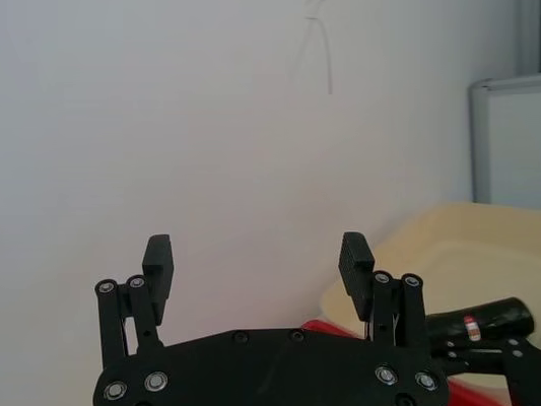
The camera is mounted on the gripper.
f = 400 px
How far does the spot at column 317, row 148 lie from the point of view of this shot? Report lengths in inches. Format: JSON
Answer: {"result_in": 22.6}
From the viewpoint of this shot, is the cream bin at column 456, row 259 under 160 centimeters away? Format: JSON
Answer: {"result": true}
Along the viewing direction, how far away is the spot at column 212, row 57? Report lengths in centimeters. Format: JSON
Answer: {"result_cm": 42.3}
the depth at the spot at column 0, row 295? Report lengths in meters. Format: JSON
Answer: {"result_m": 0.317}
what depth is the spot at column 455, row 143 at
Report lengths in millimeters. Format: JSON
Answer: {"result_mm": 866}
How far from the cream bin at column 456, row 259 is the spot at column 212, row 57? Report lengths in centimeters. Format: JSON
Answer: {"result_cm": 48.7}
